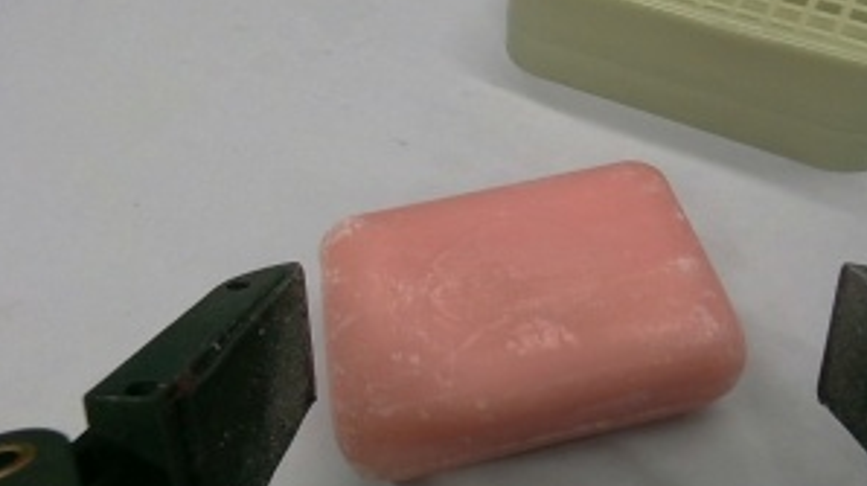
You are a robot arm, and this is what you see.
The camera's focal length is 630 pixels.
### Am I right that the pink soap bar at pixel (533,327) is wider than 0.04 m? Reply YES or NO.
YES

